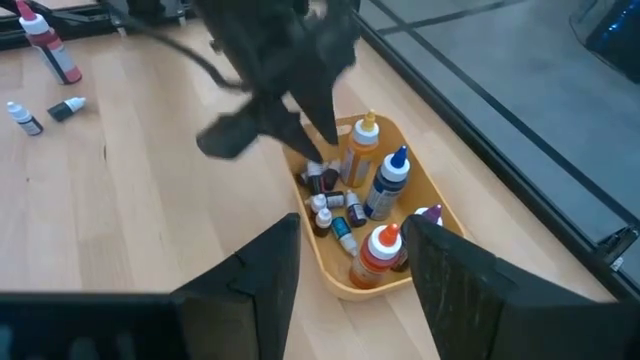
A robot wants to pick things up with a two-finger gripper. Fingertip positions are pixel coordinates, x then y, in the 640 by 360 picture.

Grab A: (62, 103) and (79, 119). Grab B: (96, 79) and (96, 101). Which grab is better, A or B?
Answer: A

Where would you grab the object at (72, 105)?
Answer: [[48, 120], [90, 102]]

